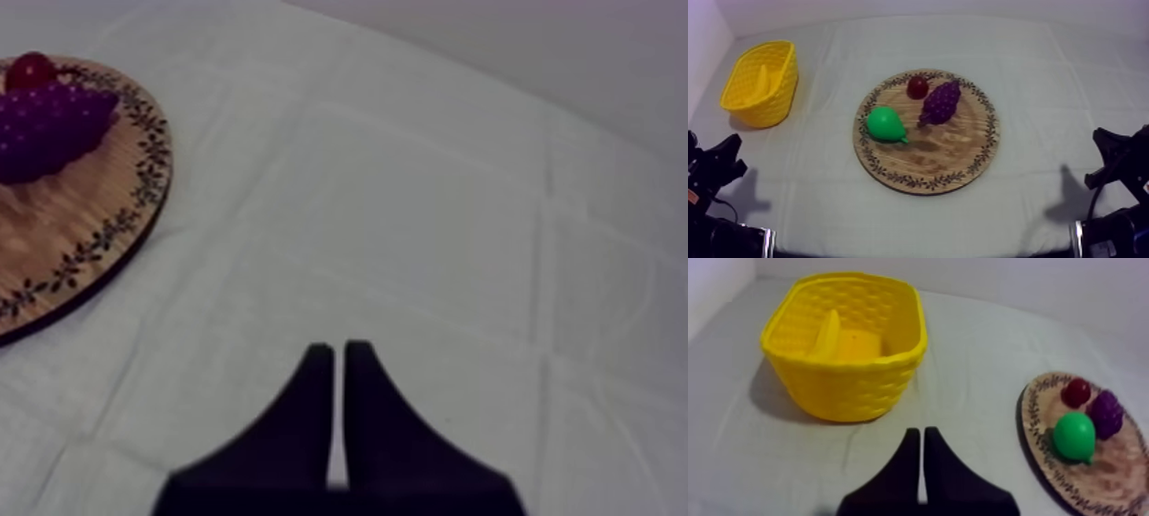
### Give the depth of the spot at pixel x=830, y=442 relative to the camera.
Around 31.3 cm.

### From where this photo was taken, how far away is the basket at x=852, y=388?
Around 28.0 cm.

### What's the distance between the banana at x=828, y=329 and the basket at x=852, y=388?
Around 20.8 cm.

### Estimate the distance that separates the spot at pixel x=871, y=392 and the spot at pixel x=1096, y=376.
Around 56.0 cm.

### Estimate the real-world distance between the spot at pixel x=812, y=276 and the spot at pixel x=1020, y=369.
Around 42.1 cm.

